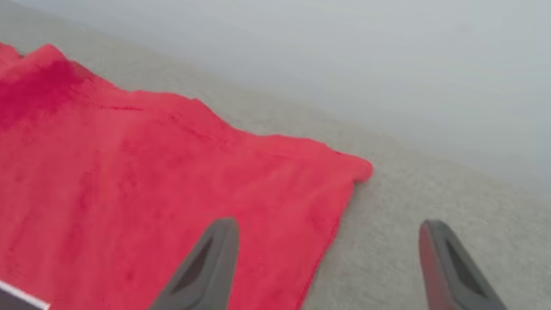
In the actual world, point 489,68 is how far from point 129,168 in centimeters? -> 29.0 cm
Next: point 365,50 or point 287,150, which is closer to the camera? -> point 287,150
From where this photo was taken, how far away is point 268,69 in centimeters? -> 49.6 cm
the camera and point 237,145 less than 20 cm apart? -> no
